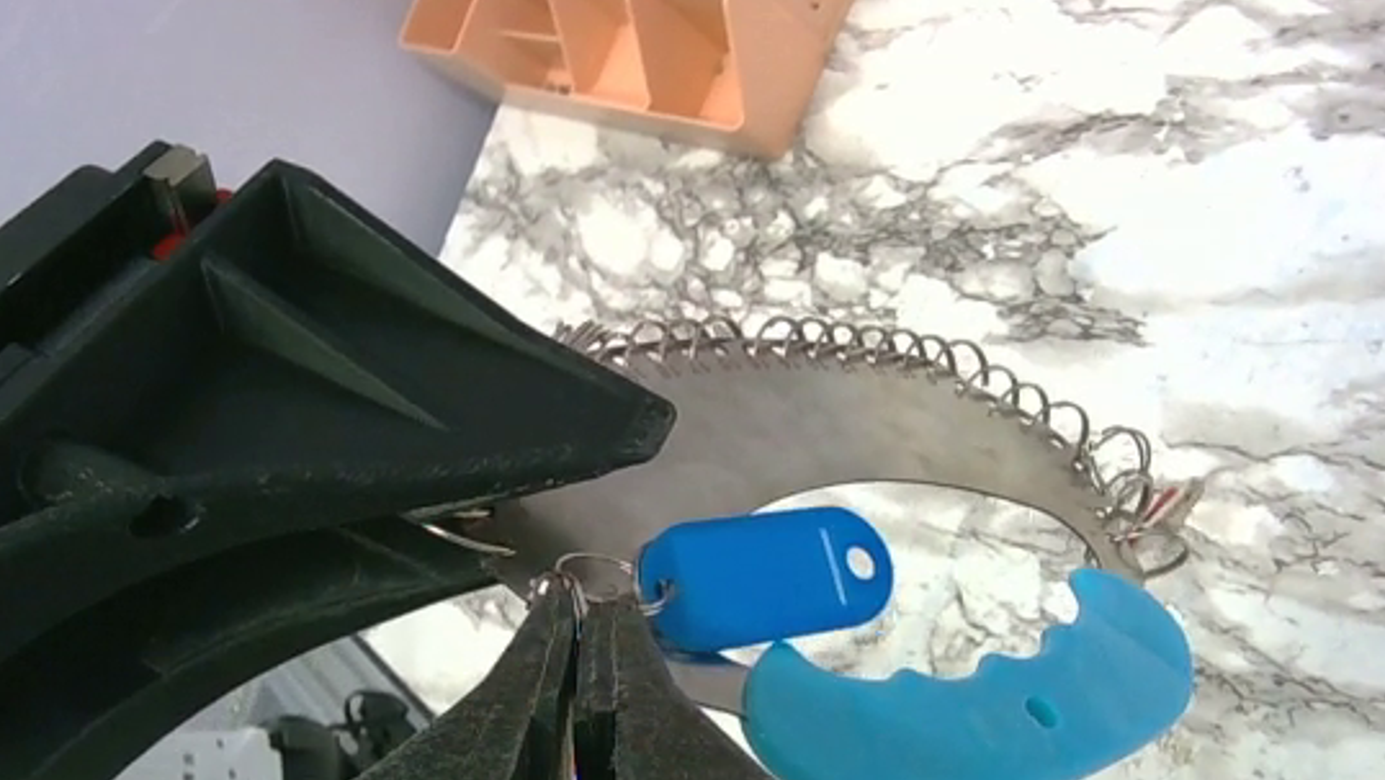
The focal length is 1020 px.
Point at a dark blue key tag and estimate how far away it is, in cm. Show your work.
Location: (727, 583)
Opposite edges: (754, 515), (776, 639)
Span in the image = √((776 - 754)² + (639 - 515)²) = 126 px
Actual span ≈ 2.1 cm
Distance from the camera = focal length × actual span / span in the image = 1020 × 2.1 / 126 = 17.0 cm
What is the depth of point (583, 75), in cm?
67.1
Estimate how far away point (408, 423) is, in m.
0.16
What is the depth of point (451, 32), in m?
0.75
